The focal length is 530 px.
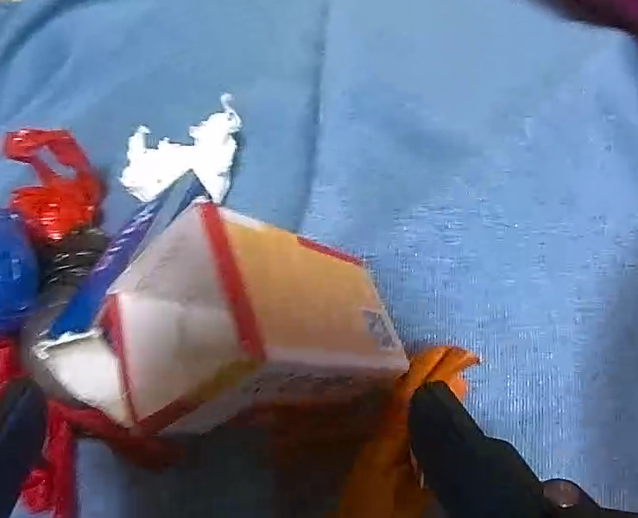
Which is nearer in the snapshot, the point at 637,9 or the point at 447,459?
the point at 447,459

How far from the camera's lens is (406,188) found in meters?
0.252

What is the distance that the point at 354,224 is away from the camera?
24.5 cm

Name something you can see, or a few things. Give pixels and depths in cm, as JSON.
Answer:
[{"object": "red-edged carton", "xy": [249, 319], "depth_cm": 12.3}]

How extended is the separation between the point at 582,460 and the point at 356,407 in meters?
0.086

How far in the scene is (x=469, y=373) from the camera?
0.194 meters

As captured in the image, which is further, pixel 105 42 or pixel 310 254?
pixel 105 42

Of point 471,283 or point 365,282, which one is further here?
point 471,283

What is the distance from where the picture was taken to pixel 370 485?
15.4 cm

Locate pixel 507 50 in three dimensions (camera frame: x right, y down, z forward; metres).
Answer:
(0.126, -0.130, 0.308)

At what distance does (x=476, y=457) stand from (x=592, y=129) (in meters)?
0.215

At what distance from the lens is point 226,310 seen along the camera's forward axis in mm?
123

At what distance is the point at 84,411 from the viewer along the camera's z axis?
199mm

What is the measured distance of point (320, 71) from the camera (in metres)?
0.340

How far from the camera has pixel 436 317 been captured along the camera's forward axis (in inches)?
8.22

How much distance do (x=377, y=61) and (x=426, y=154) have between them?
0.349 ft

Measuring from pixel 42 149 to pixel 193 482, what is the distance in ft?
0.710

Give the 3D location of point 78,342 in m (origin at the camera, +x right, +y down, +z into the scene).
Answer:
(-0.075, 0.027, 0.155)
